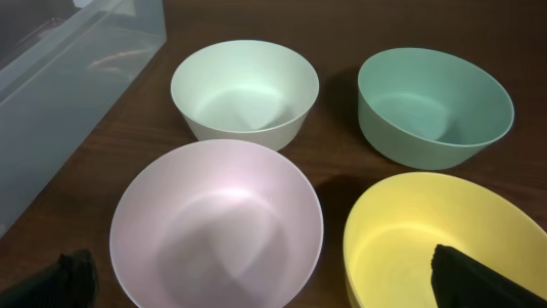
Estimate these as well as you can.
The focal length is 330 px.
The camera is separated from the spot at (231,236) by 23.4cm.
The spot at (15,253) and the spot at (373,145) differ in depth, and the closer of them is the spot at (15,253).
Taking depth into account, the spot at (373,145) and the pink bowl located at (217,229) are 14.6cm apart.
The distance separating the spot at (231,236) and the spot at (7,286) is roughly 14.6cm.
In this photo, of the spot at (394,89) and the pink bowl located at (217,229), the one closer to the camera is the pink bowl located at (217,229).
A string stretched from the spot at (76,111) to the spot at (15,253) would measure 11.3cm.
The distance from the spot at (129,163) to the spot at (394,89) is 25.9cm.
